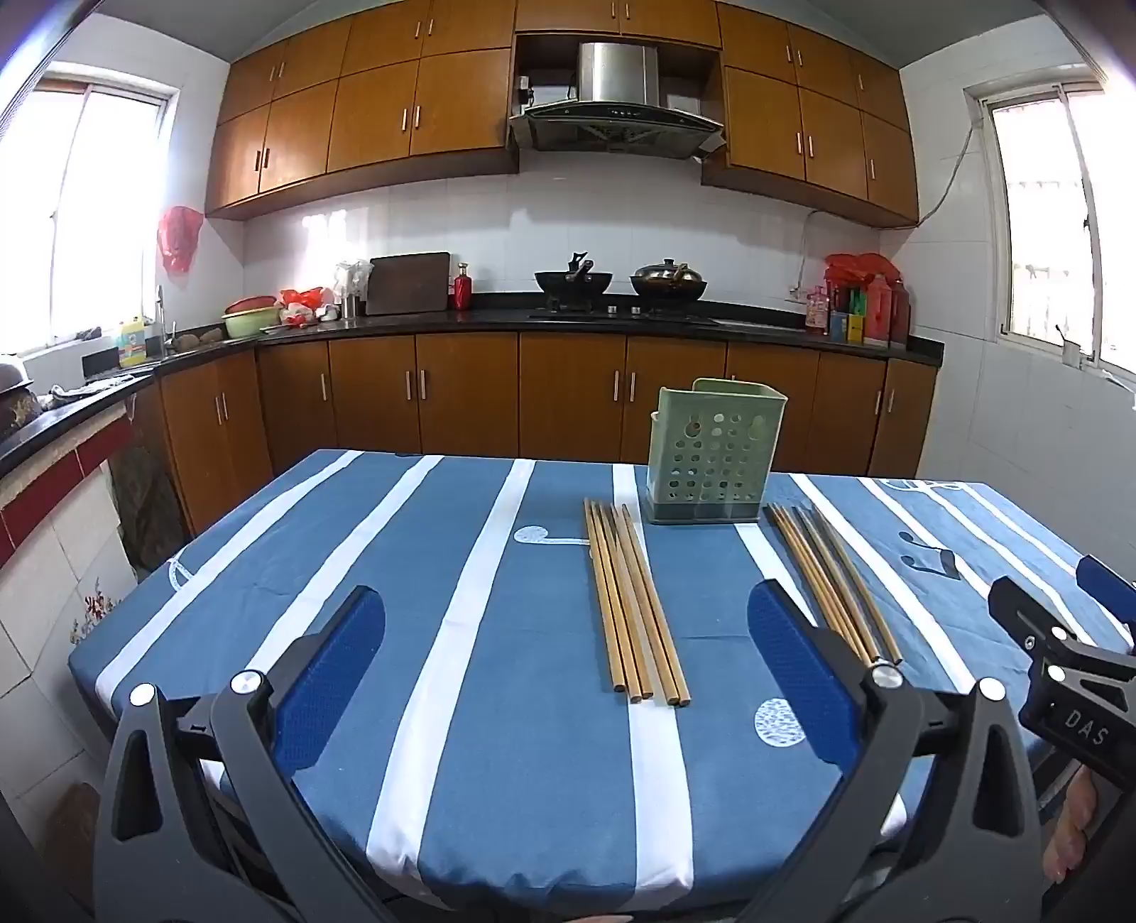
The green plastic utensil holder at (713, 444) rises 5.6 inches from the table.
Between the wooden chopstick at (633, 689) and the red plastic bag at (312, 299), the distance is 90.2 inches.
